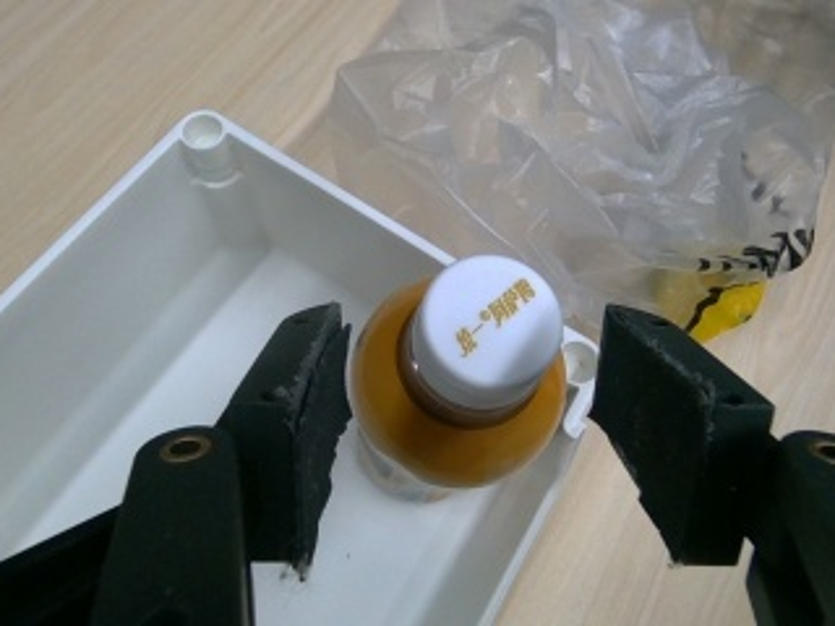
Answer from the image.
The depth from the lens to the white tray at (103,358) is 25 centimeters.
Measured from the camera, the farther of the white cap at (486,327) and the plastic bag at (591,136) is the plastic bag.
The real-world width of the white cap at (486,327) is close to 3 centimeters.
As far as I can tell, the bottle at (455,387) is 11 centimeters from the camera.
